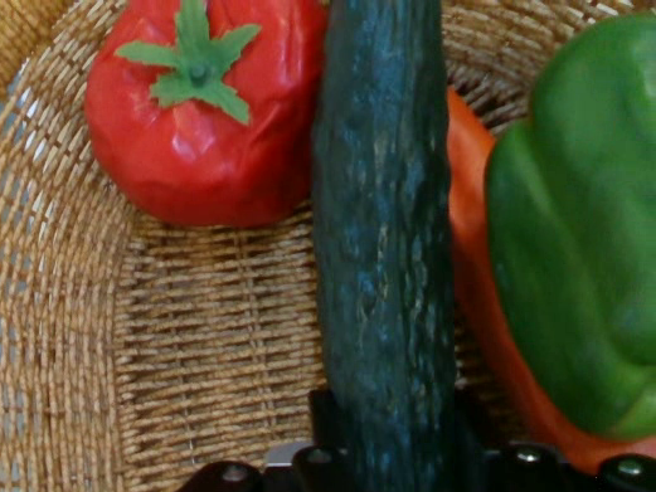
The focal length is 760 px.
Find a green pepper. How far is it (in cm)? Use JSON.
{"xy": [581, 213], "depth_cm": 15.3}
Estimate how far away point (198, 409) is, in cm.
25.4
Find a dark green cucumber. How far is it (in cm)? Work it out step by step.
Position in the image: (387, 252)
Edges: (320, 282), (450, 270)
Apparent size = √((450 − 320)² + (282 − 270)²) = 131 px
Physical size ≈ 2.8 cm
Distance = focal length × physical size / apparent size = 760 × 2.8 / 131 = 16.2 cm
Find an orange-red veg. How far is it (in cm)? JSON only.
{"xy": [485, 302], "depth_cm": 19.4}
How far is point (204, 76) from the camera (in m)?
0.201
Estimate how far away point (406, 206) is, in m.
0.158
